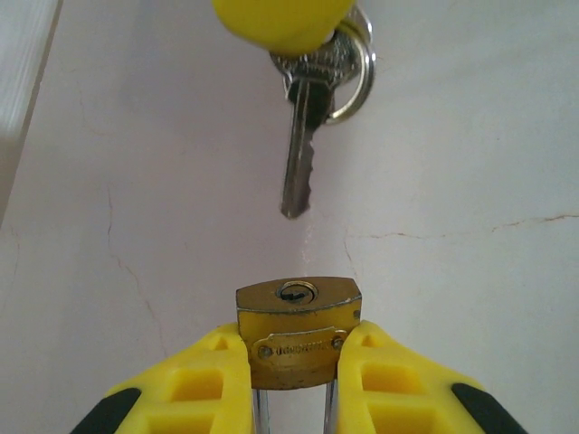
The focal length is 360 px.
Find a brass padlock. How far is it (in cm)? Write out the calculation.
Position in the image: (296, 323)
Endpoints: (242, 338), (354, 327)
Apparent size = √((354 − 242)² + (338 − 327)²) = 113 px
Physical size ≈ 2.6 cm
Distance = focal length × physical size / apparent size = 360 × 2.6 / 113 = 8.3 cm
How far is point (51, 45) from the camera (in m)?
0.515
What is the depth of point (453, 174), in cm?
20.2
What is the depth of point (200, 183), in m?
0.299
